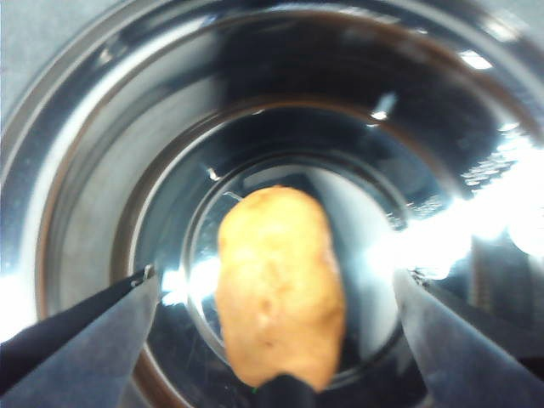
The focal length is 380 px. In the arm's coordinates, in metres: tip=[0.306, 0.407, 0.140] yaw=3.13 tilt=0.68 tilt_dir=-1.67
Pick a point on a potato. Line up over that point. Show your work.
Potato: at (280, 326)
Where the gripper would land: (278, 276)
Offset right in the image ≈ -0.002 m
Offset up in the image ≈ -0.016 m
Image right, in the arm's axes = (cos(yaw), sin(yaw)) = (cos(3.13), sin(3.13)) = (-1.000, 0.012)
Image up, in the arm's axes = (-sin(yaw), cos(yaw)) = (-0.012, -1.000)
Move = offset right · image right + offset up · image up = -0.002 · (-1.000, 0.012) + (-0.016) · (-0.012, -1.000) = (0.002, 0.016) m
New position = tip + move = (0.306, 0.407) + (0.002, 0.016) = (0.308, 0.423) m
Distance to move = √(0.002² + 0.016²) = 0.016 m
Lined up before the move (within 0.02 m)? 0.016 < 0.02, so yes
